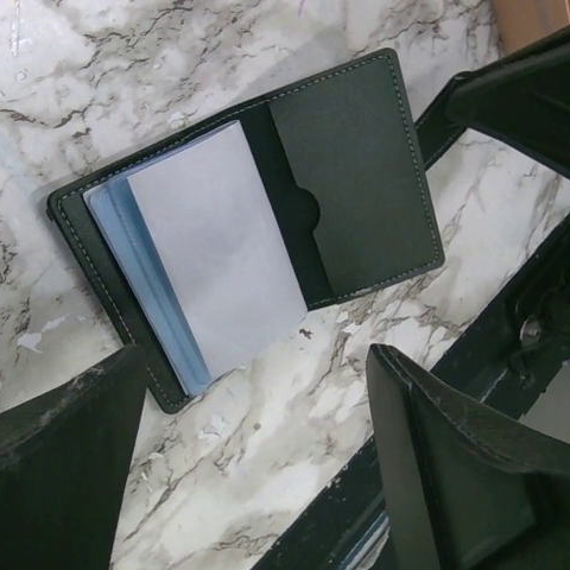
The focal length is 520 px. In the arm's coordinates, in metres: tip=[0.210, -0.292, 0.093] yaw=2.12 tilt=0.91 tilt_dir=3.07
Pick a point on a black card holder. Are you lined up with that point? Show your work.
Black card holder: pixel (329, 130)
Going straight down, the gripper lands at: (160, 315)
Error right in the picture: about 0.074 m
Error up in the picture: about 0.074 m
Picture right, in the arm's axes = (cos(yaw), sin(yaw)) = (cos(2.12), sin(2.12)) = (-0.522, 0.853)
Picture up, in the arm's axes = (-sin(yaw), cos(yaw)) = (-0.853, -0.522)
Move = error right * picture right + error up * picture up = 0.074 * (-0.522, 0.853) + 0.074 * (-0.853, -0.522) = (-0.102, 0.024) m
New position = tip + move = (0.210, -0.292) + (-0.102, 0.024) = (0.108, -0.268) m
Length of the move = sqrt((-0.102)^2 + 0.024^2) = 0.105 m
Lined up (within 0.02 m)? 0.105 >= 0.02, so no
